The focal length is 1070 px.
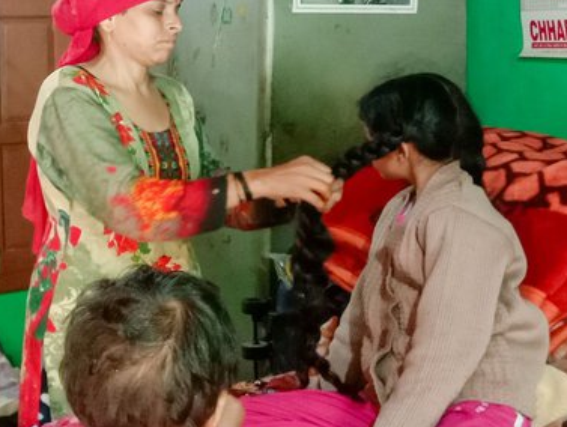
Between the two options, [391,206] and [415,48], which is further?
[415,48]

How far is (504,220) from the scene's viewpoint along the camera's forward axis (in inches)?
78.6

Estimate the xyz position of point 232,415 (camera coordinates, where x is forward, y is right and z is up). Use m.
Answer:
(1.55, -0.07, -0.29)

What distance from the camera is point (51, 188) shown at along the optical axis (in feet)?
6.91

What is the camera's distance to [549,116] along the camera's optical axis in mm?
2803

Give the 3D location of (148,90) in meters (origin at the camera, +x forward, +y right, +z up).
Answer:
(2.24, -0.28, 0.25)

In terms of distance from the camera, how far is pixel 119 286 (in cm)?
123

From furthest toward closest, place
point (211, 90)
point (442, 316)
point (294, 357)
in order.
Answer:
1. point (211, 90)
2. point (294, 357)
3. point (442, 316)

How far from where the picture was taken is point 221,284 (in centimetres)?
320

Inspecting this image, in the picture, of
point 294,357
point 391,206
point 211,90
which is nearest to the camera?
point 391,206

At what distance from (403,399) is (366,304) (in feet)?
1.05

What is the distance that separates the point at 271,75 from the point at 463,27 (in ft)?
1.88

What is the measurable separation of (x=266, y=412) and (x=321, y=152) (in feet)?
3.37

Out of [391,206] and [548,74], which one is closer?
[391,206]

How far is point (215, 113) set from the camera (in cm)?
316

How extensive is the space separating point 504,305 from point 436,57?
1.20 m

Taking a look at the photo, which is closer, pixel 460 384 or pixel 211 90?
pixel 460 384

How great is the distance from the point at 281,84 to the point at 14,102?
4.79 feet

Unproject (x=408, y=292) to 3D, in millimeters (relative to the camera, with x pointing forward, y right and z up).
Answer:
(2027, 232, -148)

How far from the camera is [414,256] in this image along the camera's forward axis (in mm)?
1990

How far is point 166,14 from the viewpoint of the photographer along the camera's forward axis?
2147 millimetres

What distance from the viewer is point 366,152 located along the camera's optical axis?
2.04 m

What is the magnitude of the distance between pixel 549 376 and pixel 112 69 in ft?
3.42
